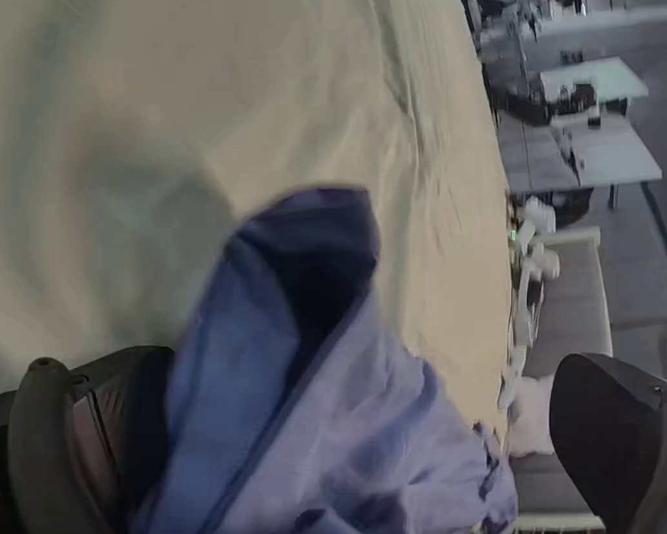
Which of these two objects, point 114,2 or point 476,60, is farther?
point 476,60

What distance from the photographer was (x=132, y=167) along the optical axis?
3.44 inches

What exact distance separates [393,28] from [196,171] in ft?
0.804

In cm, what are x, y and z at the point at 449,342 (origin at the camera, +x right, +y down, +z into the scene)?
(11.6, 8.0, 35.9)

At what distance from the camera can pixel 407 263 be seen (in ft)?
0.855

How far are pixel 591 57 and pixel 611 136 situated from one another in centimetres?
287.1

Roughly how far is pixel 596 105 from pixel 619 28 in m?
3.719

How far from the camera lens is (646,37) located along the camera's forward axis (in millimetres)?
3474

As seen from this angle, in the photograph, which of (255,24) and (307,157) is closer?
(255,24)

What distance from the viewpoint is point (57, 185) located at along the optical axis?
7.0cm

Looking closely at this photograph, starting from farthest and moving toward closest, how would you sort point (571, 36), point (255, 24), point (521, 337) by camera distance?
point (571, 36) > point (521, 337) > point (255, 24)

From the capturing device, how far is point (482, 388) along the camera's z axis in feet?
1.759

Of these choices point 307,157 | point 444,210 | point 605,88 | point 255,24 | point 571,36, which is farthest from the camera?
point 571,36

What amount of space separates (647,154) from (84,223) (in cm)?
373.3

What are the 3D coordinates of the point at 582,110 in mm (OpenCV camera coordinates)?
(1920, -1126, 2167)

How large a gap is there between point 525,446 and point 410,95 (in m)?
1.090

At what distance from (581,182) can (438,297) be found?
3024 millimetres

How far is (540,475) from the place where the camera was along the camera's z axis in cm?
92.5

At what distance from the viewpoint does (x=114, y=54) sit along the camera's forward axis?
7.7 centimetres

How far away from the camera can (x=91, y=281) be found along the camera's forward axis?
7.9cm

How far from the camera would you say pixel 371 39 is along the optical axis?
0.217 metres

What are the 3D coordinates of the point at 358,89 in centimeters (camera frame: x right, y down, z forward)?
(1.4, -10.6, 20.0)
